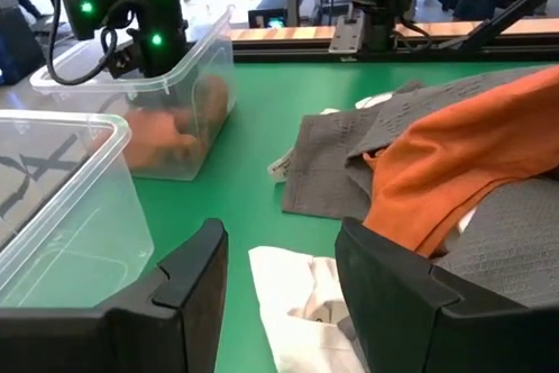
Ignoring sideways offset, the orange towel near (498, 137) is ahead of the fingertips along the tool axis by 12.6 cm.
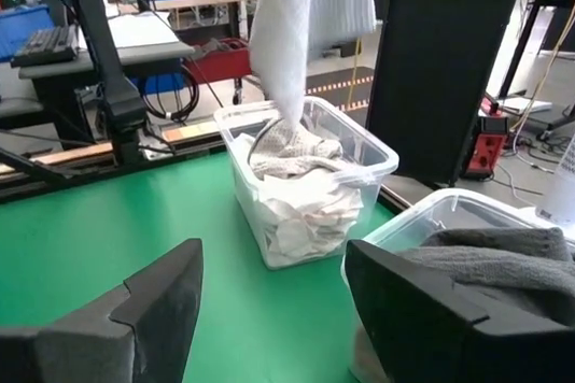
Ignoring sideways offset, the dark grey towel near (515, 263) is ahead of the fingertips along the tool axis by 11.7 cm.
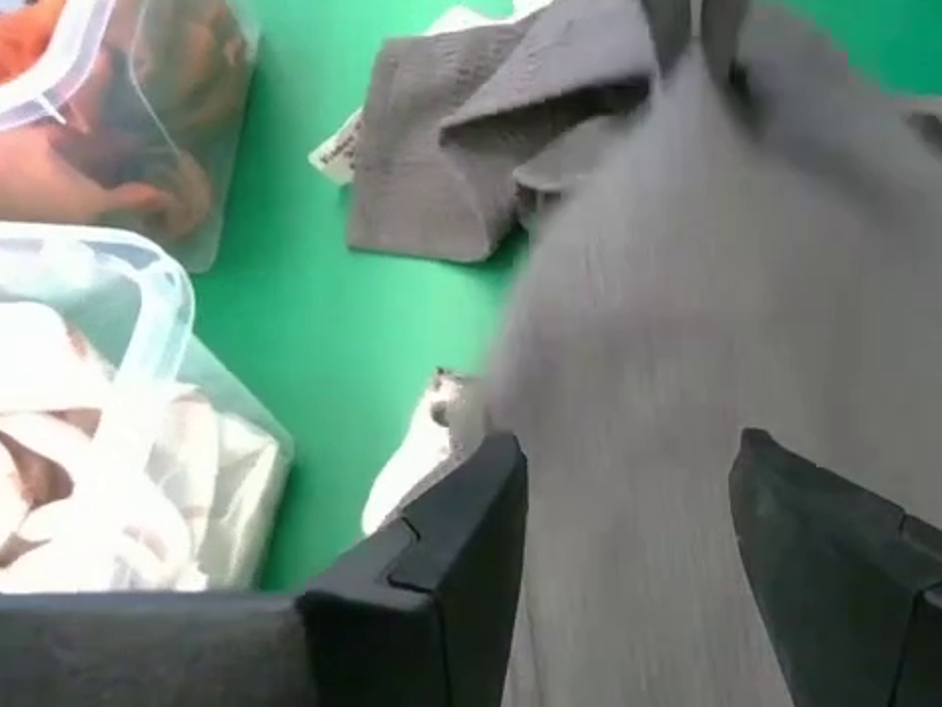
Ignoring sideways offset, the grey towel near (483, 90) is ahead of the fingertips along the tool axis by 28.9 cm.
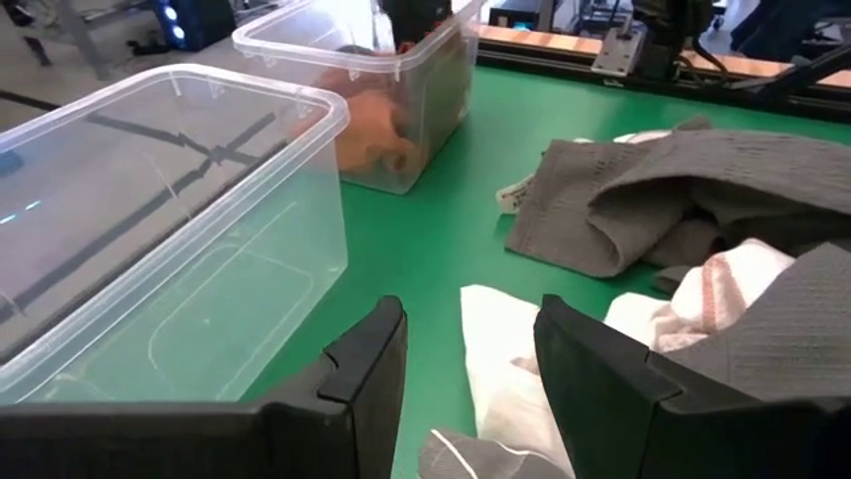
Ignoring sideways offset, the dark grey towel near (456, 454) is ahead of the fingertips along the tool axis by 6.4 cm.
